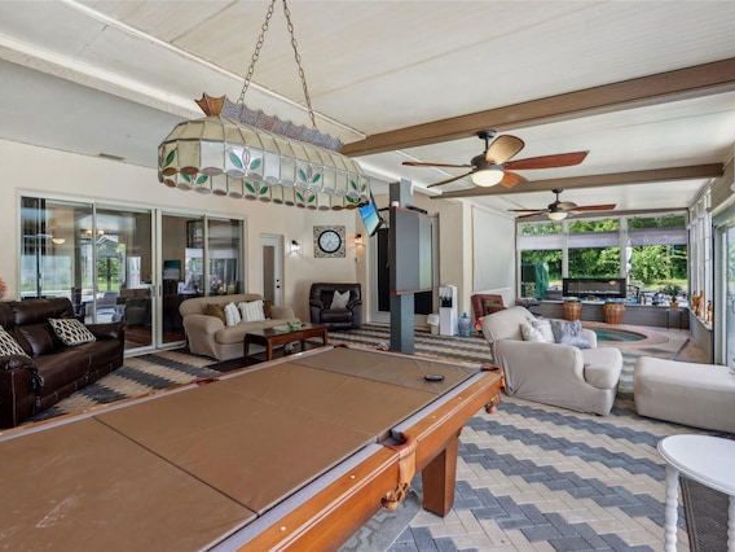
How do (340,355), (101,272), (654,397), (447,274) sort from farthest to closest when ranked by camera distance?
(447,274)
(101,272)
(654,397)
(340,355)

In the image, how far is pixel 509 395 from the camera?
4140 mm

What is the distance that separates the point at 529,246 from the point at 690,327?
3784 millimetres

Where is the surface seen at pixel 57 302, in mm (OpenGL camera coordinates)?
(-3815, -327, -4636)

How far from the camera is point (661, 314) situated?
28.8 feet

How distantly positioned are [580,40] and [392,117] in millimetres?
1603

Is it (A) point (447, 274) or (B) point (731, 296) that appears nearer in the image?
(B) point (731, 296)

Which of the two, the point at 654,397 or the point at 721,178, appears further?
the point at 721,178

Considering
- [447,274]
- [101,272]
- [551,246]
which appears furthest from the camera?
[551,246]

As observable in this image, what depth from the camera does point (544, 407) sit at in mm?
3835

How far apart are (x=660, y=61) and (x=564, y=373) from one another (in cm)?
261

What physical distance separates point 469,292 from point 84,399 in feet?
21.3

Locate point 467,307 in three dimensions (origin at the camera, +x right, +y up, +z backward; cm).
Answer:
(200, -64, -787)

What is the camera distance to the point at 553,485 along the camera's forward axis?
8.16 feet

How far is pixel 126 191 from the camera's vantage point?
5606mm

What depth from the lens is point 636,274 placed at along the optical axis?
31.7 ft

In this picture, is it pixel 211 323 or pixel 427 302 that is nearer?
pixel 211 323

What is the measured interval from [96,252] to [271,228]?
3121mm

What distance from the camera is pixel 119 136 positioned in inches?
173

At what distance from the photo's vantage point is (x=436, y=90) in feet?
9.95

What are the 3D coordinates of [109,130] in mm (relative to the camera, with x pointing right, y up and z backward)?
(-2856, 1608, -4185)

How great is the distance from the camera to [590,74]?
9.27ft

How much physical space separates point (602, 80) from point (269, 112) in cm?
262
